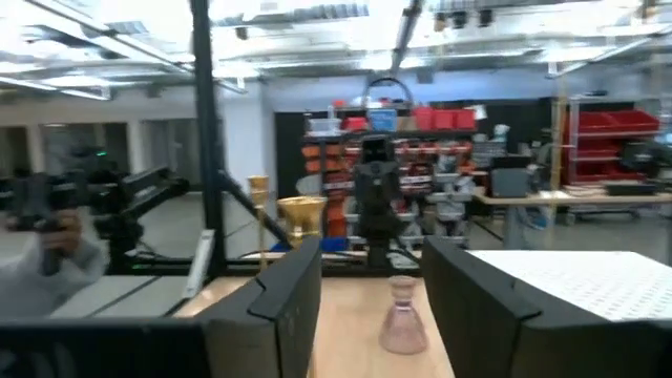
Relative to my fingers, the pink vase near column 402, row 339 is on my right.
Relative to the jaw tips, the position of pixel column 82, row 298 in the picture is lower.
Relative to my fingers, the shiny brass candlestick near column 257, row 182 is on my left.
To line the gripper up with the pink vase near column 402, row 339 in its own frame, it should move 8 centimetres right and 29 centimetres down.
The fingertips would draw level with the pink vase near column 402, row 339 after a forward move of 26 centimetres.
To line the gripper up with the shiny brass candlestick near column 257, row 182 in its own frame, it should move 12 centimetres left and 10 centimetres down.
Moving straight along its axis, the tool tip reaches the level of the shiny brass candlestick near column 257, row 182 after 35 centimetres.
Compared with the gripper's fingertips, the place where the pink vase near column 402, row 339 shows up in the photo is lower.
